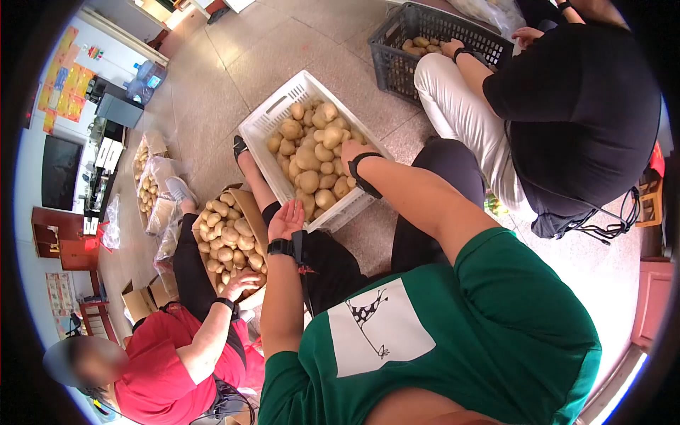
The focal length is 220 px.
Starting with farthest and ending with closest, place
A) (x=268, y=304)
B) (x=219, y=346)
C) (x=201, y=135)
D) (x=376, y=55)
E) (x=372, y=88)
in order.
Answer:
(x=201, y=135) → (x=372, y=88) → (x=376, y=55) → (x=219, y=346) → (x=268, y=304)

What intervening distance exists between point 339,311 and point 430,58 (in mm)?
605

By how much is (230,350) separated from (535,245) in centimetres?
124.6

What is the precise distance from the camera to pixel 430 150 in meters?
0.362

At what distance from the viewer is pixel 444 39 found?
0.671m

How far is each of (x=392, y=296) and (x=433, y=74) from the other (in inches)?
19.98

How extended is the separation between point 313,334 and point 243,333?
2.046 ft

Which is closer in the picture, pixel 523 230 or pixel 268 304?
pixel 268 304

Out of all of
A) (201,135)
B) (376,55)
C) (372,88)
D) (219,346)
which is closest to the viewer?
(219,346)

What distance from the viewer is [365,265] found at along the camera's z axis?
31.67 inches

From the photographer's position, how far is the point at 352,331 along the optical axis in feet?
0.851

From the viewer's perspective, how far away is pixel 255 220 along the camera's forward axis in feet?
2.351

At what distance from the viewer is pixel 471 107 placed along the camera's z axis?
41.2 centimetres

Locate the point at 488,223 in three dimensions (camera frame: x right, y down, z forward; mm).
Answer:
(183, 22, 241)

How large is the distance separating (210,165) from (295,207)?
2.796 ft

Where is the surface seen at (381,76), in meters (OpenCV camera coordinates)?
(0.139, -0.533, 0.773)

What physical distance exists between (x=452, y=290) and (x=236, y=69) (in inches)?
67.50

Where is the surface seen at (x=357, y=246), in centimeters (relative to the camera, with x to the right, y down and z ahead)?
(3.7, 14.8, 81.4)

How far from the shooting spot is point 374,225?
81.5cm

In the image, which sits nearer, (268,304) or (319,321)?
(319,321)

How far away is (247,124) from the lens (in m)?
0.704

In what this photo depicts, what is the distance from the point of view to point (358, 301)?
0.307 metres

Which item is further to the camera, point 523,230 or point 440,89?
point 523,230
